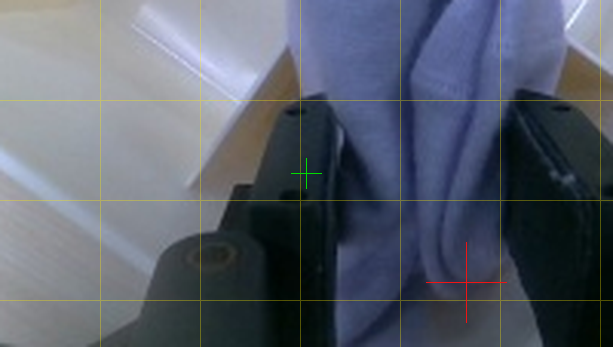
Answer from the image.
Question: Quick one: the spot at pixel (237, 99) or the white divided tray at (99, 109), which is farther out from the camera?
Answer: spot at pixel (237, 99)

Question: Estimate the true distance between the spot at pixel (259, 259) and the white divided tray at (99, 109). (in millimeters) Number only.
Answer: 79

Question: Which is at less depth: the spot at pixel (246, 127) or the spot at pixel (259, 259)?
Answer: spot at pixel (259, 259)

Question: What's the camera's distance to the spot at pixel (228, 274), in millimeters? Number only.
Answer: 67

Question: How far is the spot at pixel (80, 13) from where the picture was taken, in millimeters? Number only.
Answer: 172

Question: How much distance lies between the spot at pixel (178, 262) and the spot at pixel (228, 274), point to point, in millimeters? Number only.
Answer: 6

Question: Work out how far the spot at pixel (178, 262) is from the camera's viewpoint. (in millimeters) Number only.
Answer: 70

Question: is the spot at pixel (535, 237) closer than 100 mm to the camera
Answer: yes

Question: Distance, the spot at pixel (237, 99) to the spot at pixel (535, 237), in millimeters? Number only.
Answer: 107

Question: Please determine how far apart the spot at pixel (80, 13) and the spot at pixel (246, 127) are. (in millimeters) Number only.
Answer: 69

